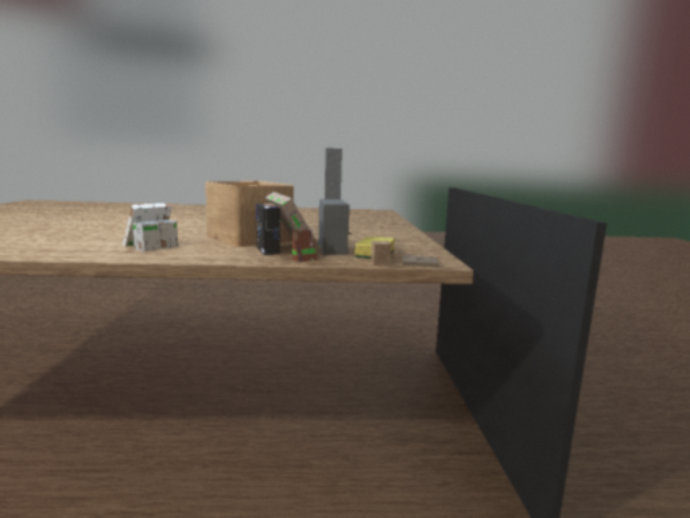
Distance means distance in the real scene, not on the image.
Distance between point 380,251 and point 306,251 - 0.15 m
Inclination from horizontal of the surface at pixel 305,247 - 70 degrees
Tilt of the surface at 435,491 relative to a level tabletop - 0 degrees
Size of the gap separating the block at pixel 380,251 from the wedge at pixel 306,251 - 0.11 m
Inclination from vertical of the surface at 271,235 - 0 degrees
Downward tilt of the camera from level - 13 degrees
